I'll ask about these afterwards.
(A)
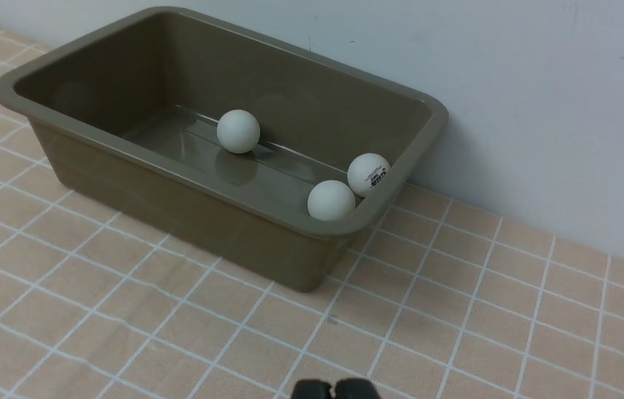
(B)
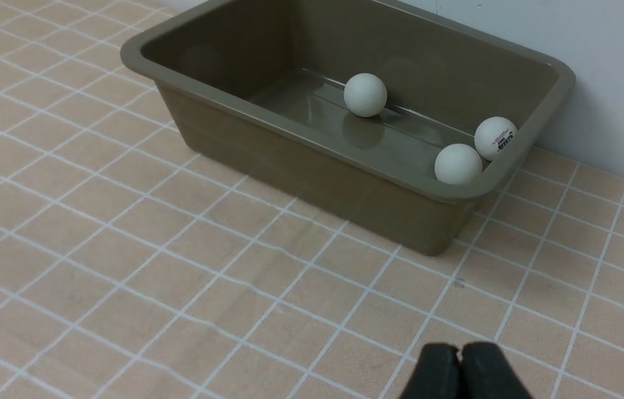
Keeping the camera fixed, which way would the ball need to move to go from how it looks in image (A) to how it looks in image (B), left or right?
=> right
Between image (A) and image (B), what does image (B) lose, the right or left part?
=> right
